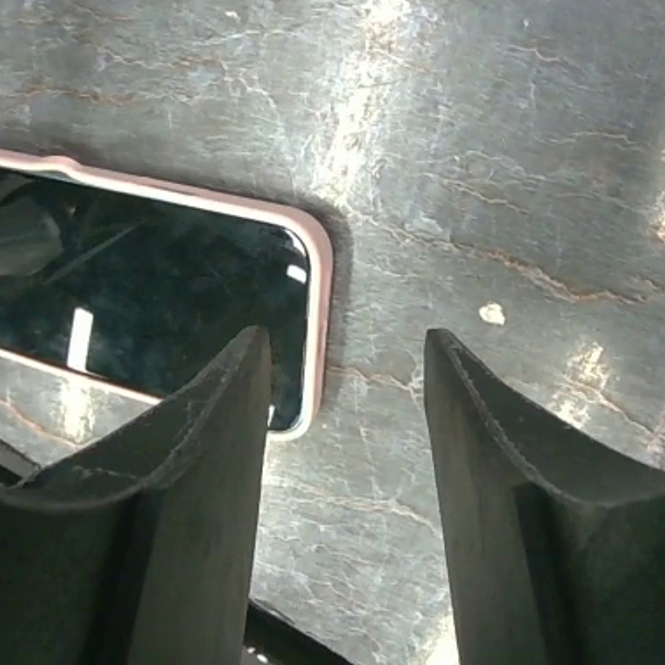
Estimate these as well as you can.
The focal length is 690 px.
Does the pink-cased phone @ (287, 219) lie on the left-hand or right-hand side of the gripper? Left
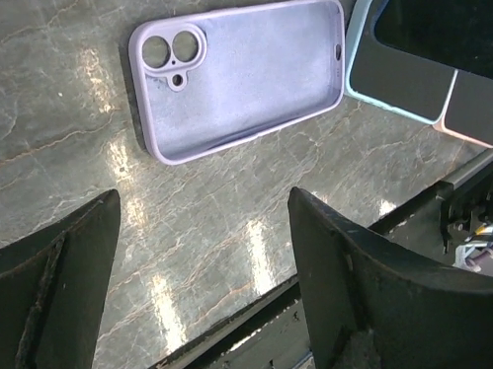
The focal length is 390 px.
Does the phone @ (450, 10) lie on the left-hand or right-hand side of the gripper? Right
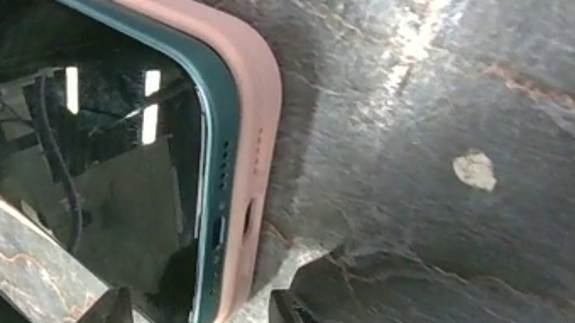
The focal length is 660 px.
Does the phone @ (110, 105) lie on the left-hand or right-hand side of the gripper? Left
